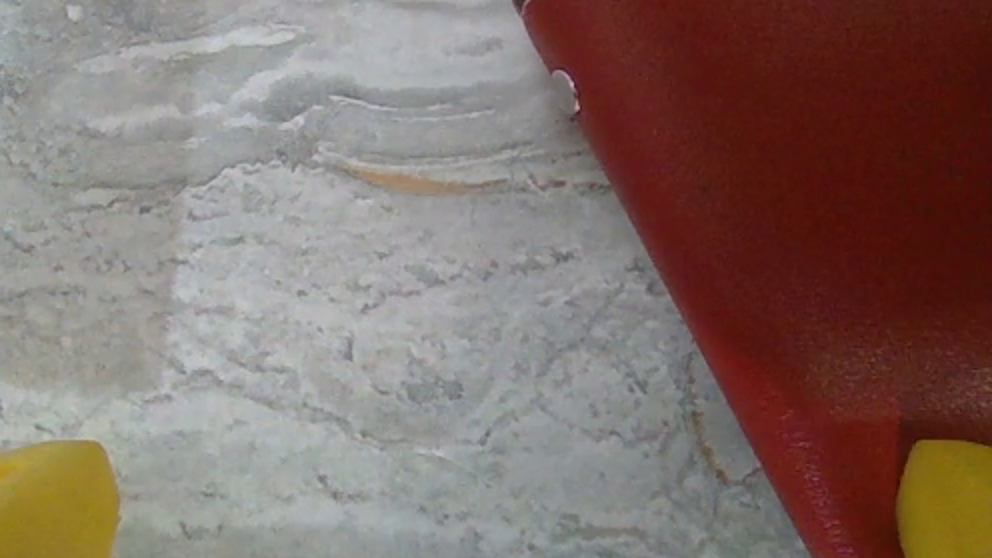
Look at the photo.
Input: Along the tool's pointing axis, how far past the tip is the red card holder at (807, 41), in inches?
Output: 1.2
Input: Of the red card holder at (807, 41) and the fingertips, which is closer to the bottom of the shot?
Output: The fingertips.
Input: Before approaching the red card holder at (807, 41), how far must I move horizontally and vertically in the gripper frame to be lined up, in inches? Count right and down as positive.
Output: [1.5, -1.8]
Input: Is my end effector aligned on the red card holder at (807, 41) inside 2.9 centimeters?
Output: No.
